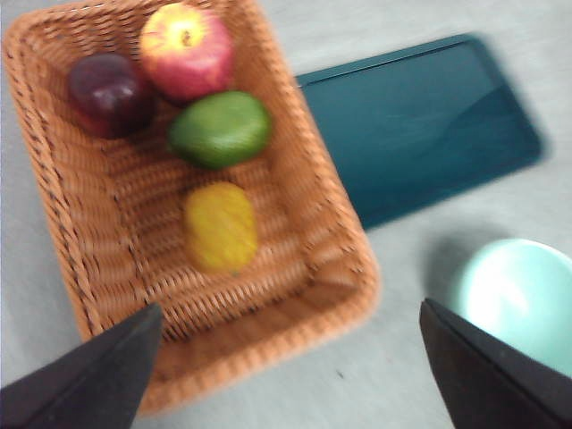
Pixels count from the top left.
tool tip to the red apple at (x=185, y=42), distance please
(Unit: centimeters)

24.5 centimeters

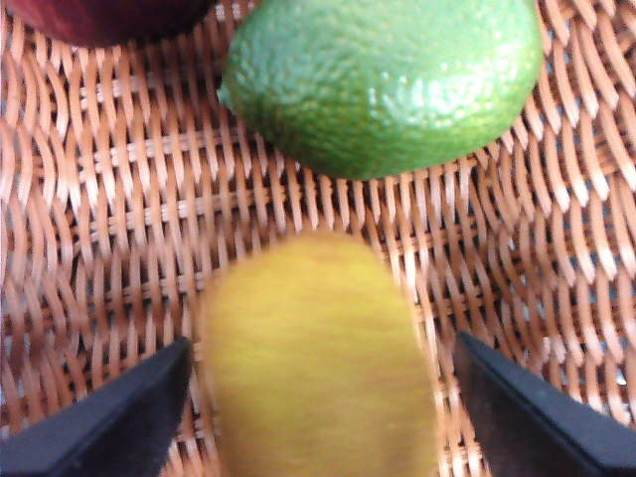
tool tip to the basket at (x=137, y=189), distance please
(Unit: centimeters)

7.8 centimeters

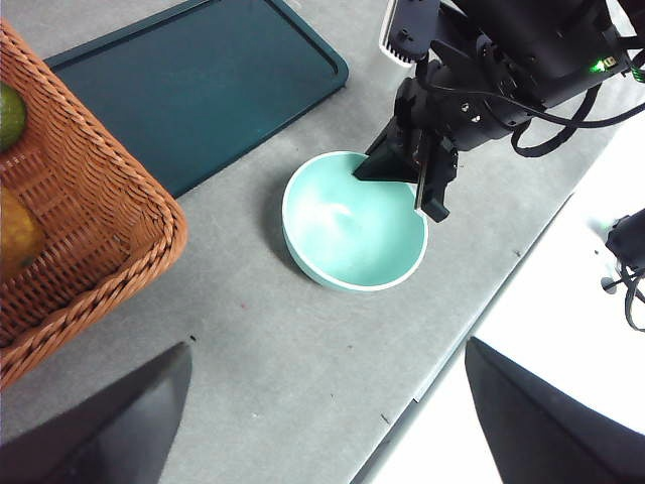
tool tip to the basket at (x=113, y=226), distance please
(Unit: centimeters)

27.3 centimeters

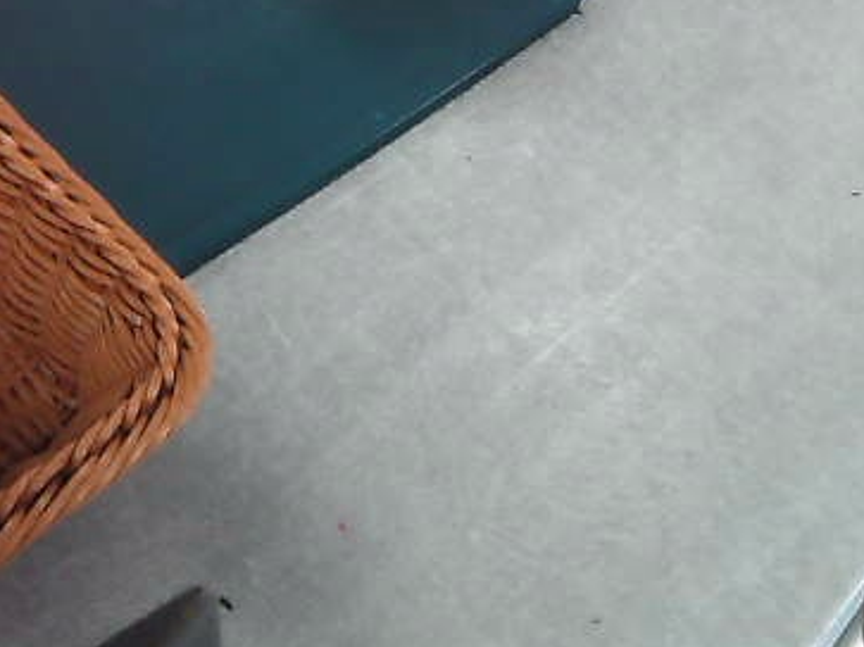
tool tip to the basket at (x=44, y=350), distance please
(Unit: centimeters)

27.3 centimeters

